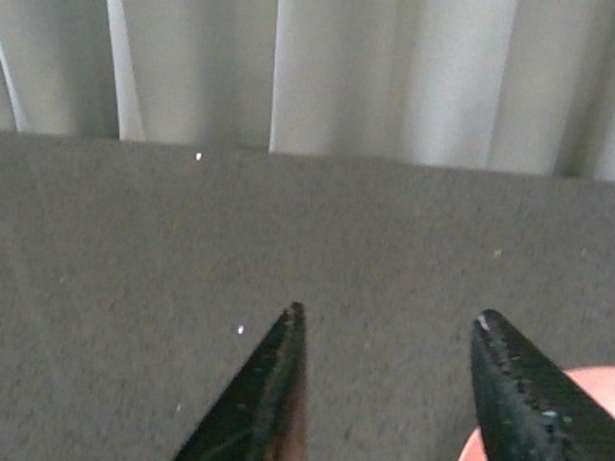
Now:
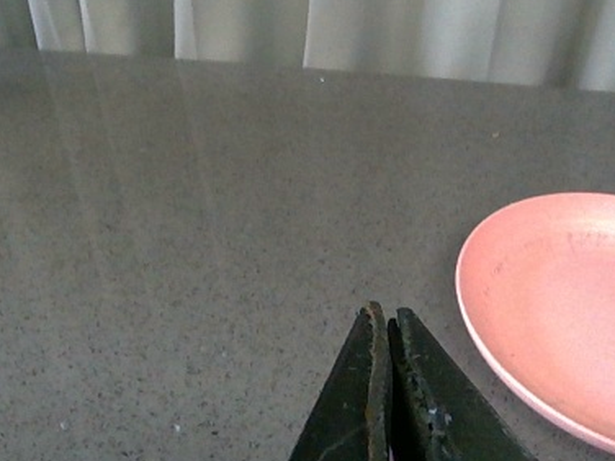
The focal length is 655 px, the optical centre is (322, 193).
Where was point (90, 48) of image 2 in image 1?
[22, 127]
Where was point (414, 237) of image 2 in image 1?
[394, 425]
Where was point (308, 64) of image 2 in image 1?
[275, 148]
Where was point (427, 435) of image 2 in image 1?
on the gripper
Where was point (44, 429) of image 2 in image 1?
out of view
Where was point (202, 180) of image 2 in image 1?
[129, 328]
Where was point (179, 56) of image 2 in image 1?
[124, 137]
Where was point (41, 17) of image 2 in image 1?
out of view
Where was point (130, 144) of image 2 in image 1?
[47, 269]
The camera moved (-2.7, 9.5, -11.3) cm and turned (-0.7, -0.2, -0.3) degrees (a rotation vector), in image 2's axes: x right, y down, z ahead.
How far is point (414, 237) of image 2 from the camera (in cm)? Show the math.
Match in image 1: (394, 425)
Lens distortion: small
With the camera's turn undone = (394, 425) rotated by (0.7, 0.2, 0.3) degrees = (395, 416)
Shift in y = 416 − 237 = 179 px
Pixels from centre = 416 − 193 = 223 px
Depth = (focal length × move down − pixels from centre × move ahead) / shift = (655 × 9.5 − 223 × (-11.3)) / 179 = (6222.5 − (-2519.9)) / 179 = 8742.4 / 179 = 48.8 cm
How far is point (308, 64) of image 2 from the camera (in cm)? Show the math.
Match in image 1: (275, 148)
Lens distortion: small
With the camera's turn undone = (275, 148) rotated by (0.7, 0.2, 0.3) degrees = (278, 140)
Shift in y = 140 − 64 = 76 px
Pixels from centre = 140 − 193 = -53 px
Depth = (focal length × move down − pixels from centre × move ahead) / shift = (655 × 9.5 − (-53) × (-11.3)) / 76 = (6222.5 − 598.9) / 76 = 5623.6 / 76 = 74.0 cm
